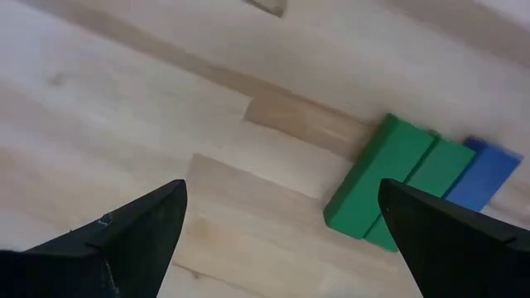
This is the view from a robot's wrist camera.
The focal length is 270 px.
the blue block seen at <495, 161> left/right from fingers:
114mm right.
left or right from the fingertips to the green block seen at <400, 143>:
Right.
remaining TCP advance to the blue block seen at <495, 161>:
35mm.
